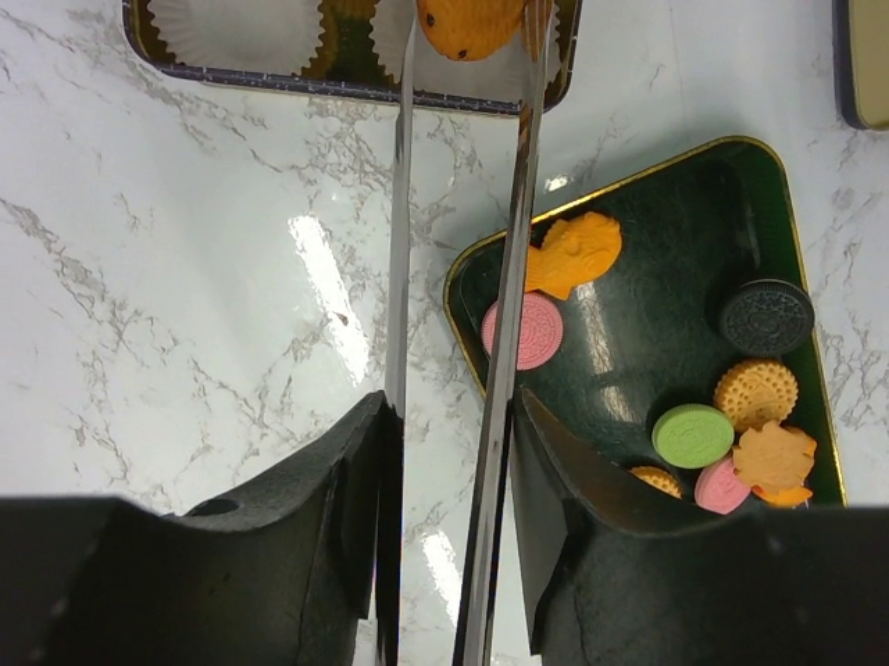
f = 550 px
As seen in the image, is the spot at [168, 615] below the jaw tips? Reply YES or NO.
YES.

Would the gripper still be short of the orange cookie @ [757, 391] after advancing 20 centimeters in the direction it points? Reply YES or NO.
NO.

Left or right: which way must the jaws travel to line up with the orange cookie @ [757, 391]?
Right, I think.

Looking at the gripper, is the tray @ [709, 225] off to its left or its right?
Hmm, right.

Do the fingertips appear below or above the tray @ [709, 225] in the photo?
The fingertips appear below the tray @ [709, 225] in the photo.

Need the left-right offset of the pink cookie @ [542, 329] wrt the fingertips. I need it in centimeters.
5.0 centimeters right to line up with the pink cookie @ [542, 329].

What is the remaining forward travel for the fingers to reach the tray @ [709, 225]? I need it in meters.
0.150 meters ahead.

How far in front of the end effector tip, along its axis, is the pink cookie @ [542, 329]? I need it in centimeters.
That'd be 11.0 centimeters.

